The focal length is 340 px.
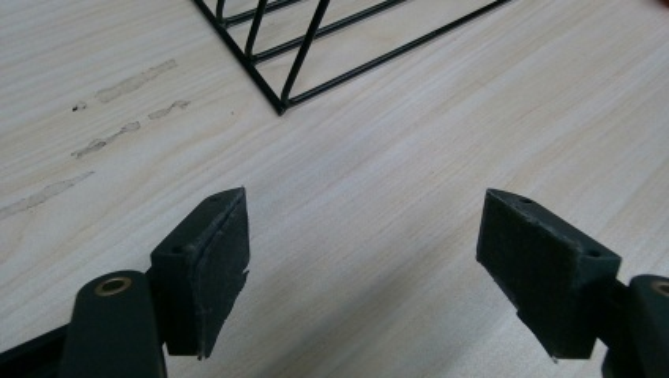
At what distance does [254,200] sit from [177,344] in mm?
76

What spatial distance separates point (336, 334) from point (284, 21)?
162 mm

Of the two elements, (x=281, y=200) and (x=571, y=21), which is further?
(x=571, y=21)

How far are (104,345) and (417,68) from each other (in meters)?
0.172

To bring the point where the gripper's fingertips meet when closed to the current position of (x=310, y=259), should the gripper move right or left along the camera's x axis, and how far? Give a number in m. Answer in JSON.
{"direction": "left", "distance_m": 0.019}

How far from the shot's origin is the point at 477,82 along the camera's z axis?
0.177 m

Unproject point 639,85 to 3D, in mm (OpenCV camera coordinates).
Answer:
(165, -56, 184)

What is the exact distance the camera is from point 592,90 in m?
0.180

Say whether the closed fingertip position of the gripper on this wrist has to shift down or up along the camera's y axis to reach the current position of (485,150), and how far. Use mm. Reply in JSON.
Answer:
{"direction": "up", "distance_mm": 26}

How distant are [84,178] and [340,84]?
0.120 m

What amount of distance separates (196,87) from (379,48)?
96 millimetres

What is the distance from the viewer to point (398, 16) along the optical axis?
195 millimetres

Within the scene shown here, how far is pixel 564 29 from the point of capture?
0.200 meters

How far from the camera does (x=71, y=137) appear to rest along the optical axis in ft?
0.482

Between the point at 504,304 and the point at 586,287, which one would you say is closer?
the point at 586,287

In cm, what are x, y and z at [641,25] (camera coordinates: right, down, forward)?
(18.5, -9.9, 20.6)

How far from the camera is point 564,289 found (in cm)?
6.8

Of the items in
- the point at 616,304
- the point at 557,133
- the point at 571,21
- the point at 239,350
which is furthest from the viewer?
the point at 571,21

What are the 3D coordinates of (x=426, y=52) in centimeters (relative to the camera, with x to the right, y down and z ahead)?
(5.0, -7.4, 18.4)

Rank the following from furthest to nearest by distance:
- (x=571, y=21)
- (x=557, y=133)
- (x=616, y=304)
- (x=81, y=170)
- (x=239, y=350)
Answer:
(x=571, y=21) → (x=557, y=133) → (x=81, y=170) → (x=239, y=350) → (x=616, y=304)

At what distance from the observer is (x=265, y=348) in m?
0.117

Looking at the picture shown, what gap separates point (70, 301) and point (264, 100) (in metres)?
0.110

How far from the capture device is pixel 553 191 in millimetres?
152

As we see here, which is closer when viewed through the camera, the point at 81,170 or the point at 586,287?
the point at 586,287

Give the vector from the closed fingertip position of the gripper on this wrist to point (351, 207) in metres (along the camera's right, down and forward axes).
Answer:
(-0.003, 0.000, 0.028)

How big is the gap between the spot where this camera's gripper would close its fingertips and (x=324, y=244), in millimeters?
29

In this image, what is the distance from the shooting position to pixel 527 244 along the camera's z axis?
0.078 m
